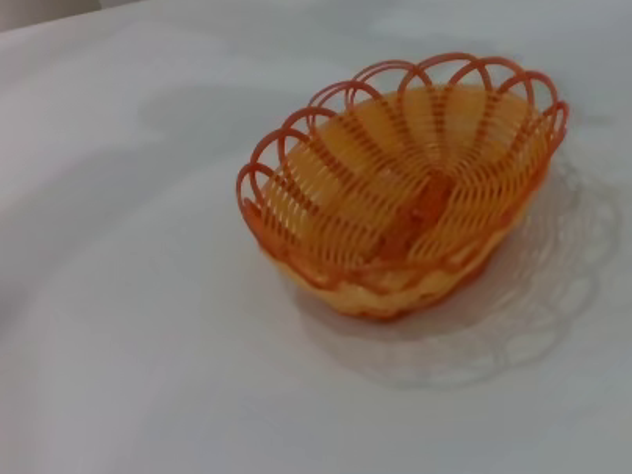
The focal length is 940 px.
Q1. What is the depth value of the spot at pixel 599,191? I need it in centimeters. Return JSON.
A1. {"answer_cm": 43.6}

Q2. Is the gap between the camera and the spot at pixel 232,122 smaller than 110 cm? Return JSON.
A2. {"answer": true}

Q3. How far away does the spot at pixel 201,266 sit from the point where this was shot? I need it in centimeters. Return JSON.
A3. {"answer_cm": 43.2}

